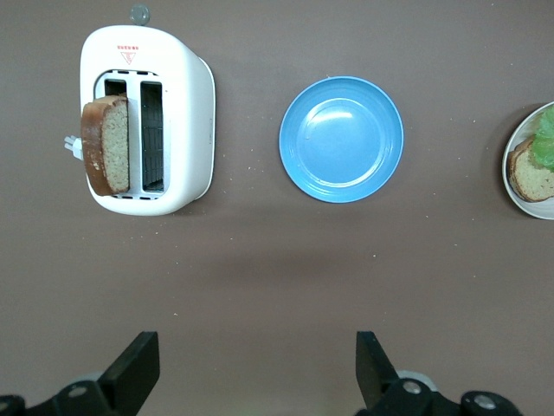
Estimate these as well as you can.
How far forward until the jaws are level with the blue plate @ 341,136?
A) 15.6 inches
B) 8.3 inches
A
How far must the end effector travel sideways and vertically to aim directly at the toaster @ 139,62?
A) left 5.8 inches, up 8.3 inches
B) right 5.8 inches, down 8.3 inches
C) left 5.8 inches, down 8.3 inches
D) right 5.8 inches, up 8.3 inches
A
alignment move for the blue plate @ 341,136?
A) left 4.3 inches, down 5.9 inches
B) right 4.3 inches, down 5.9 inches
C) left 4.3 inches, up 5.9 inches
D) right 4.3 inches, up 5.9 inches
D
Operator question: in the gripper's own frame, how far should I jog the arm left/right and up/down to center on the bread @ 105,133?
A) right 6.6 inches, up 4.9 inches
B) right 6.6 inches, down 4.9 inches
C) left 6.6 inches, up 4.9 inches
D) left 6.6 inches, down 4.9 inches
C
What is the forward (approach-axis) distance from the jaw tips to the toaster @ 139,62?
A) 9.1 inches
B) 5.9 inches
A
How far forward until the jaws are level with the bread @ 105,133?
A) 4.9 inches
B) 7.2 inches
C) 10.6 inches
B
